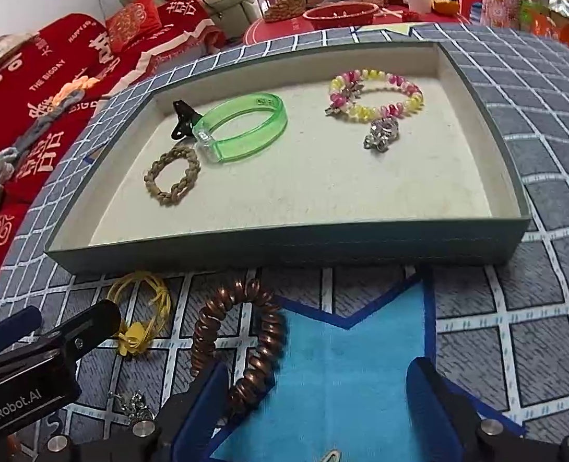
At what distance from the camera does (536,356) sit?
97 millimetres

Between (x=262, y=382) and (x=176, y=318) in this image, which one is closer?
(x=262, y=382)

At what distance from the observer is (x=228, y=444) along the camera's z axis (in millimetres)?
113

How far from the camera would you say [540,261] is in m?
0.122

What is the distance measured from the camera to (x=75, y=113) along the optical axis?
96.3cm

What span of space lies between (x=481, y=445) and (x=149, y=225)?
220 mm

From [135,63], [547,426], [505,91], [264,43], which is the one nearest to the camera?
[547,426]

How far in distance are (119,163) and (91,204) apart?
0.172ft

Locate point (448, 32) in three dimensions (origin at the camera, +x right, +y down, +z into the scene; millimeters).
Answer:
(204, -277, 328)

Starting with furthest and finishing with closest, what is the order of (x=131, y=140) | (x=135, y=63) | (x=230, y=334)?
(x=135, y=63), (x=131, y=140), (x=230, y=334)

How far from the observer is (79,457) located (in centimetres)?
5.8

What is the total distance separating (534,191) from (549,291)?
0.226 feet

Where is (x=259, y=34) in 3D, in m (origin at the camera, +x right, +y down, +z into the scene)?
(-0.094, -0.640, 0.896)

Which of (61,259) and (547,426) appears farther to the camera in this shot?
(61,259)

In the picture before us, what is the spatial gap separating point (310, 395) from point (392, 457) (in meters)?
0.042

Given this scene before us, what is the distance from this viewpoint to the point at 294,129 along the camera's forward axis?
23.0 centimetres

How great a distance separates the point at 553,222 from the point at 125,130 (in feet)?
1.141

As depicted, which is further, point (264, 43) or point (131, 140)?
point (264, 43)

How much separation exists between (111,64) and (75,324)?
176.0 centimetres

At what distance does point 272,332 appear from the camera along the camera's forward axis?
0.132 meters

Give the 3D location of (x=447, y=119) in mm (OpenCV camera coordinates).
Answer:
(114, -86, 203)

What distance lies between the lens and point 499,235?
111mm

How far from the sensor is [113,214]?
24.0 centimetres
